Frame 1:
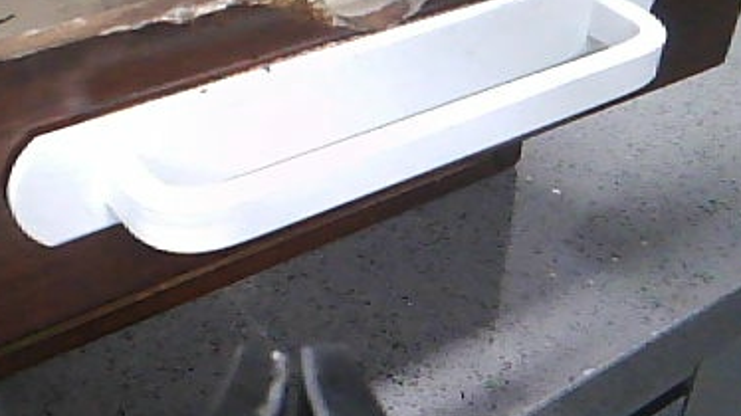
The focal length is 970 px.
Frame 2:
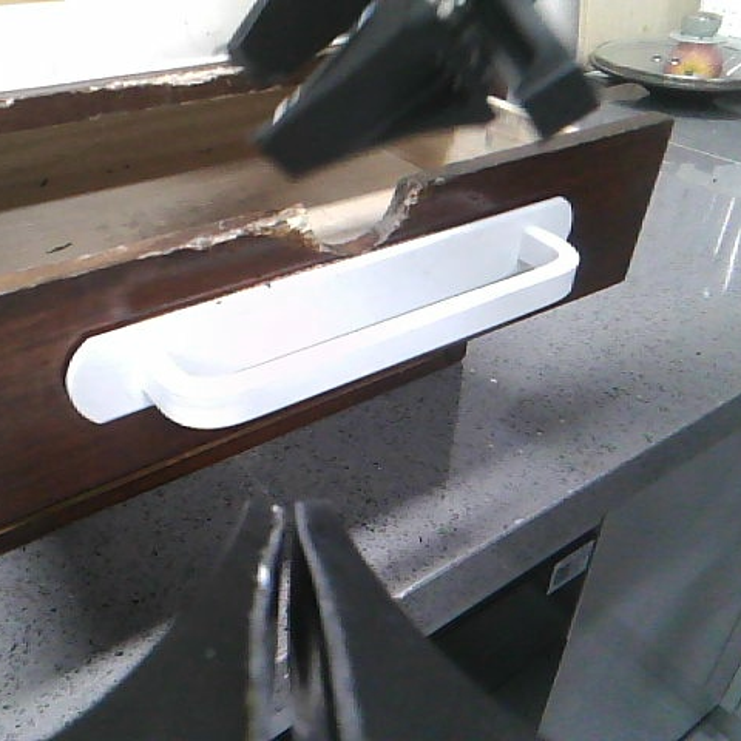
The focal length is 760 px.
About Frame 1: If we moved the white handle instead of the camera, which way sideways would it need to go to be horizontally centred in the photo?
Right
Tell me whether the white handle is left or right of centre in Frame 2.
Left
